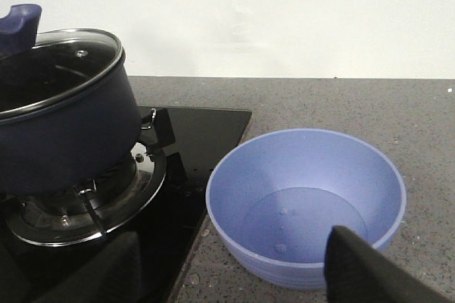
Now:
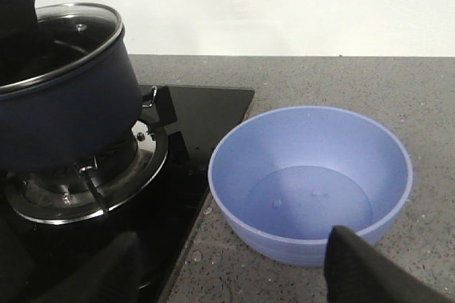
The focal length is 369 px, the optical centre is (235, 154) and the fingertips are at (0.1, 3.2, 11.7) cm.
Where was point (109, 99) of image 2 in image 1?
[109, 122]
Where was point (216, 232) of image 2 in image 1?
[213, 255]
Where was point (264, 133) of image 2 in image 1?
[261, 155]
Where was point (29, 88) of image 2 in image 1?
[31, 113]
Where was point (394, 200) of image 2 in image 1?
[389, 222]
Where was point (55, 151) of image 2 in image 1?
[55, 173]
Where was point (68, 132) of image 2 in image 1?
[68, 155]
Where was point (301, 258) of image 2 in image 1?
[298, 282]
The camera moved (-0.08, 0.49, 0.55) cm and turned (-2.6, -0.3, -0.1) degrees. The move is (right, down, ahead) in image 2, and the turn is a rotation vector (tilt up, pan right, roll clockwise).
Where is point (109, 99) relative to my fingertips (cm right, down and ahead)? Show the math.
In image 1: (109, 122)
Lens distortion: small
Corrected for the turn = (109, 122) rotated by (2.6, 0.3, 0.1) degrees = (111, 105)
Disparity in y = 105 - 99 = 6 px, too small to triangulate
Depth by eye ~ 31.8 cm
Right of the camera = (x - centre x) * depth / focal length = (109 - 235) * 31.8 / 369 = -10.9 cm
Down from the camera = (y - centre y) * depth / focal length = (99 - 154) * 31.8 / 369 = -4.7 cm
Offset = (right, down, depth) - fingertips = (-10.9, -4.7, 31.8) - (0.1, 3.2, 11.7) = (-11.0, -7.9, 20.1) cm
Between the fingers? no
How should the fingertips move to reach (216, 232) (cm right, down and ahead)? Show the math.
In image 1: (213, 255)
Lens distortion: small
Corrected for the turn = (213, 255) rotated by (2.6, 0.3, 0.1) degrees = (215, 237)
Disparity in y = 237 - 232 = 5 px, too small to triangulate
Depth by eye ~ 33.1 cm
Right of the camera = (x - centre x) * depth / focal length = (216 - 235) * 33.1 / 369 = -1.7 cm
Down from the camera = (y - centre y) * depth / focal length = (232 - 154) * 33.1 / 369 = 7.0 cm
Offset = (right, down, depth) - fingertips = (-1.7, 7.0, 33.1) - (0.1, 3.2, 11.7) = (-1.8, 3.8, 21.4) cm
Between the fingers? no
